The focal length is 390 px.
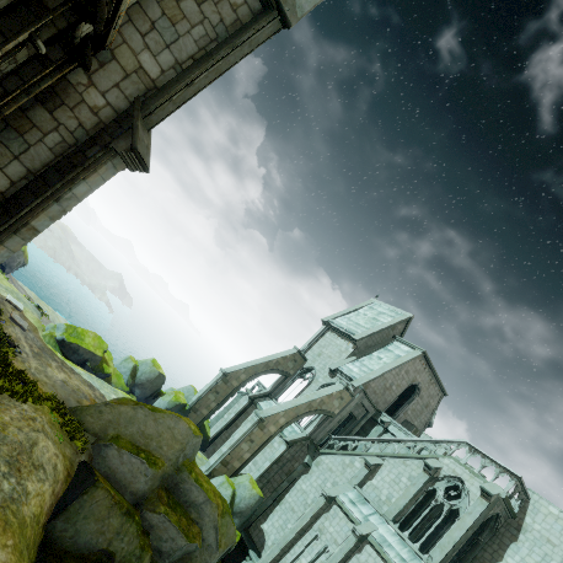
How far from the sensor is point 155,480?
1641cm

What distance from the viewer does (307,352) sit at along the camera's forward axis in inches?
1400

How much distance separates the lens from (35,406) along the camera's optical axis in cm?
1414

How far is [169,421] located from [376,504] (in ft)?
45.0

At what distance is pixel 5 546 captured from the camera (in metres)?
9.08

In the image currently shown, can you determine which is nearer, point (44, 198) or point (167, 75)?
point (44, 198)

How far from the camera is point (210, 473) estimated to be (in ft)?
79.6

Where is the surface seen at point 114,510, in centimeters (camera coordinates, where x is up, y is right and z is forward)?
(-815, -587, 1323)

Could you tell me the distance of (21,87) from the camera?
28.4 ft

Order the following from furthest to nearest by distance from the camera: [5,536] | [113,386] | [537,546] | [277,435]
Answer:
1. [277,435]
2. [113,386]
3. [537,546]
4. [5,536]

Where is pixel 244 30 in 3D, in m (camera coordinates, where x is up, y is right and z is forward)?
(6.64, -0.98, 11.32)

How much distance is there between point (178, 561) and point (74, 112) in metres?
17.5

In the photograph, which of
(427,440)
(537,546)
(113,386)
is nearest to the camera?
(537,546)

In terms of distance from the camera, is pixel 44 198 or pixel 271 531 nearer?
pixel 44 198

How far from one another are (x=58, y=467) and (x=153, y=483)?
15.1 feet

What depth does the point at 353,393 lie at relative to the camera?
28591 millimetres

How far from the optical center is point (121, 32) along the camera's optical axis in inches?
399

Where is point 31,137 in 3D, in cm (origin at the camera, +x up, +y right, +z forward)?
(330, -584, 969)

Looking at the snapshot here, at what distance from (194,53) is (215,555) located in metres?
19.6

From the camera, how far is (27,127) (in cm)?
964

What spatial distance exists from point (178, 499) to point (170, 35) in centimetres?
1770

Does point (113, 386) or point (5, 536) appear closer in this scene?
point (5, 536)

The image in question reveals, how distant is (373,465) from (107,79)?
23.8 meters
